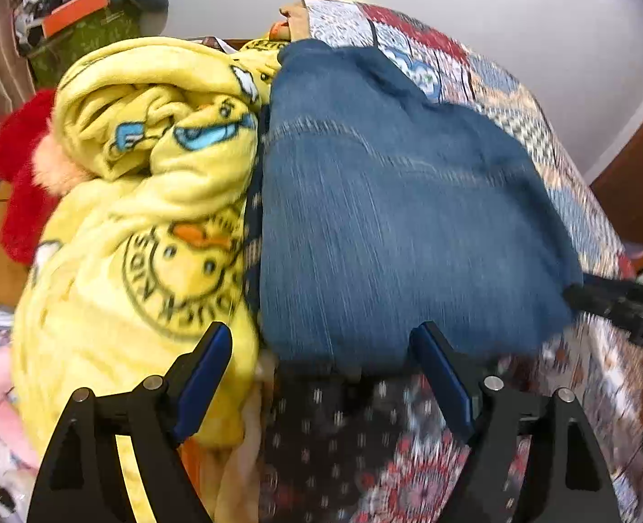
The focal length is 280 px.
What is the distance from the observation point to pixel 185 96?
18.4cm

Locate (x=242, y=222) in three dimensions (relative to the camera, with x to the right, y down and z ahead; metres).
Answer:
(-0.056, -0.028, 0.191)

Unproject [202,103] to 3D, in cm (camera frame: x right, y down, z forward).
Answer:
(-9.7, -12.8, 18.6)

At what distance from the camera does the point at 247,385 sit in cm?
15.4

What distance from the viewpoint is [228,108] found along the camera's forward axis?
0.608 feet

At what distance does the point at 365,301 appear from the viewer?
4.21 inches

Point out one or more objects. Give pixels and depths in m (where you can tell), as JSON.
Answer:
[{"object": "jeans", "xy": [396, 214]}, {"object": "crumpled yellow duck blanket", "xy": [141, 233], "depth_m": 0.163}]

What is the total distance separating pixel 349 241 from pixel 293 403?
10.4cm

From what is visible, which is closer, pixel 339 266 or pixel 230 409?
pixel 339 266

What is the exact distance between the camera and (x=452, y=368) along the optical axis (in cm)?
7.7

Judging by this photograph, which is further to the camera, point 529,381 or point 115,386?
point 529,381

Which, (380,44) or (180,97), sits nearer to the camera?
(180,97)

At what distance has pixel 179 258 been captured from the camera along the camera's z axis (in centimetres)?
16.3

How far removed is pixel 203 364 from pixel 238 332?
3.40 inches

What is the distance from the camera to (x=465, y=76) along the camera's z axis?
0.377 m

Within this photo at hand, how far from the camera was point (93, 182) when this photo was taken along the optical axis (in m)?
0.180

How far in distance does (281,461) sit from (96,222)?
21.1 centimetres

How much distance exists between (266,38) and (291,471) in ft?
1.546
